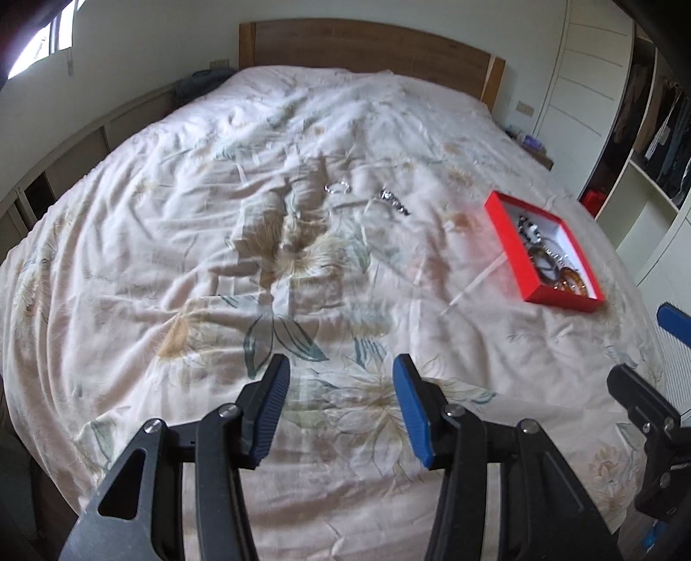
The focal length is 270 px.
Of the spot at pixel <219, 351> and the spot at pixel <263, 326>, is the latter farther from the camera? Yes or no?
yes

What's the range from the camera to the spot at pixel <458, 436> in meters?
0.063 metres

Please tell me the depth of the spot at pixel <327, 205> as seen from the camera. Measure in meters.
0.370 metres

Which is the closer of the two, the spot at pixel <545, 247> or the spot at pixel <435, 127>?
the spot at pixel <545, 247>

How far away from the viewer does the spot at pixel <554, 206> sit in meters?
0.481 metres

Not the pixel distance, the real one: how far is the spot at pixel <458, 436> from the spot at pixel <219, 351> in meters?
0.187 metres

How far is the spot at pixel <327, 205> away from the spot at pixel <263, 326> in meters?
0.217 metres

